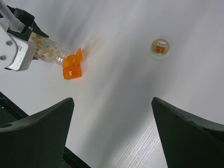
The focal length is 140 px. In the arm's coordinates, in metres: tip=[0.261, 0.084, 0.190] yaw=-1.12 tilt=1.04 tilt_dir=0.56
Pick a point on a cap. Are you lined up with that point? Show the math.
Cap: at (160, 47)
Spot straight below the gripper: (127, 102)
Offset right in the picture ≈ 0.077 m
Offset up in the picture ≈ 0.122 m
Picture right, in the arm's axes = (cos(yaw), sin(yaw)) = (cos(-1.12), sin(-1.12)) = (0.436, -0.900)
Picture up, in the arm's axes = (-sin(yaw), cos(yaw)) = (0.900, 0.436)
Move = offset right × picture right + offset up × picture up = 0.077 × (0.436, -0.900) + 0.122 × (0.900, 0.436) = (0.143, -0.016) m
Goal = tip + move = (0.261, 0.084) + (0.143, -0.016) = (0.404, 0.068) m
Distance to move = √(0.143² + (-0.016)²) = 0.144 m
Lined up (within 0.02 m)? 0.144 ≥ 0.02, so no
